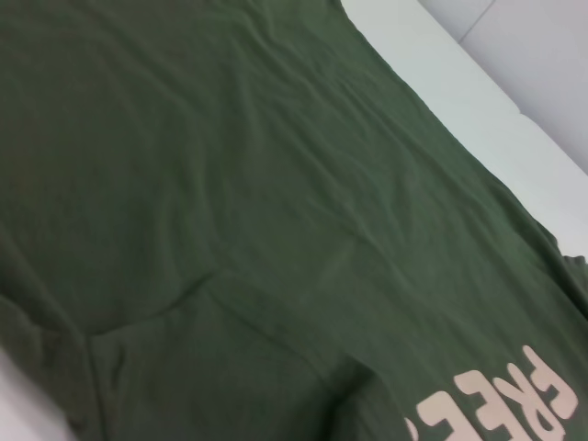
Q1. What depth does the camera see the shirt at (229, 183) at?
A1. 315mm

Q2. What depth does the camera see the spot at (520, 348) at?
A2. 370mm

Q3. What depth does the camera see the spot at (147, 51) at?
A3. 364mm

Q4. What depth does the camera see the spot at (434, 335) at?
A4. 324mm

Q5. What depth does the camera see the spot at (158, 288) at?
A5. 235mm

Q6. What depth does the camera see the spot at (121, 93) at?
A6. 318mm

